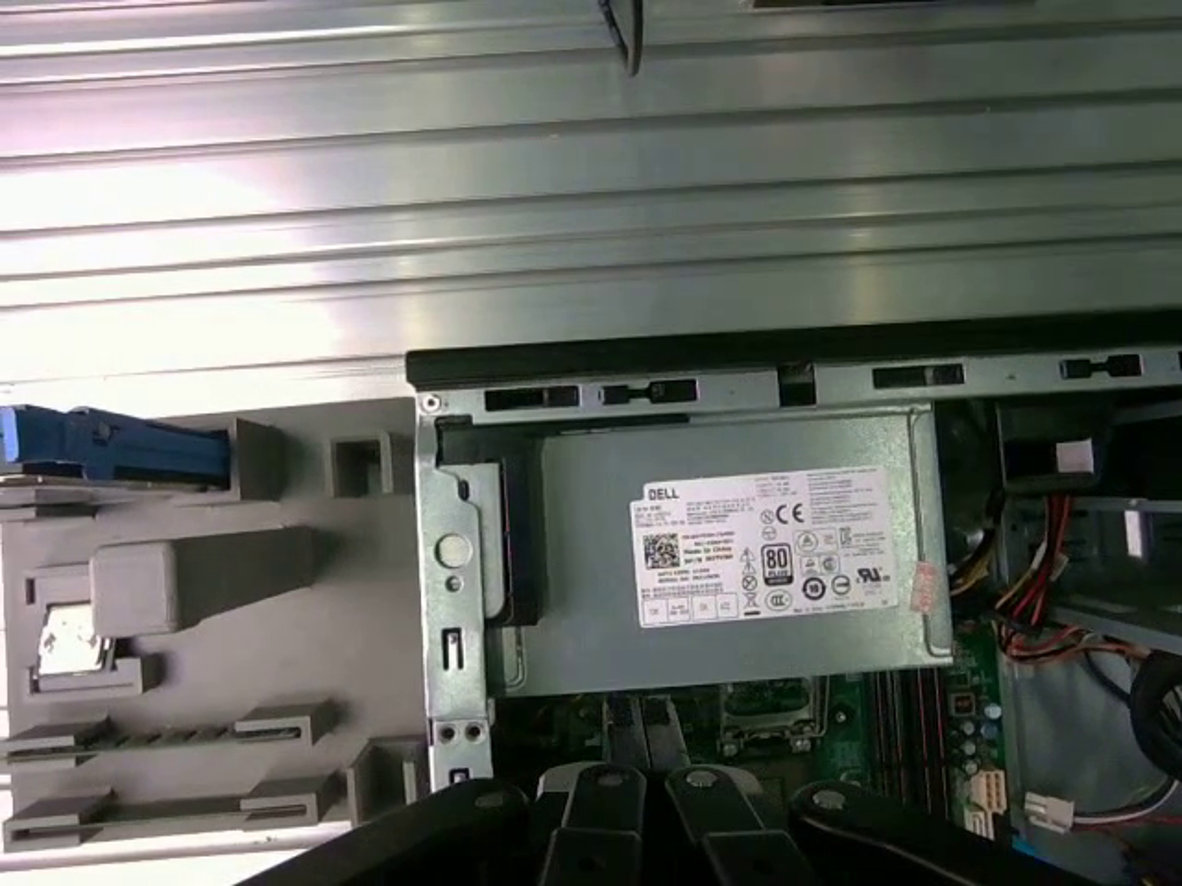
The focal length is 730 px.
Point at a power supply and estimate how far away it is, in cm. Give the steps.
Location: (721, 556)
Endpoints: (546, 561), (940, 531)
Size in the image = √((940 - 546)² + (561 - 531)²) = 395 px
Real size ≈ 11.8 cm
Distance from the camera = focal length × real size / size in the image = 730 × 11.8 / 395 = 21.8 cm
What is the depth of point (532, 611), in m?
0.20
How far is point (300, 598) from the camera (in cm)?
36.1
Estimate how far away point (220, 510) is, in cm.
36.2
